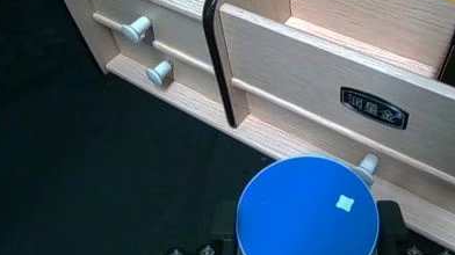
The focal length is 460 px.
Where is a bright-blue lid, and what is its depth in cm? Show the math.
Position in the image: (308, 218)
Edges: (237, 223), (377, 223)
Span in the image = 377 − 237 = 140 px
Physical span ≈ 4.6 cm
Depth = focal length × physical span / span in the image = 460 × 4.6 / 140 = 15.1 cm
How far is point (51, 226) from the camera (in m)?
0.23
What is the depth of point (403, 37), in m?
0.23
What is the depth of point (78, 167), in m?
0.26
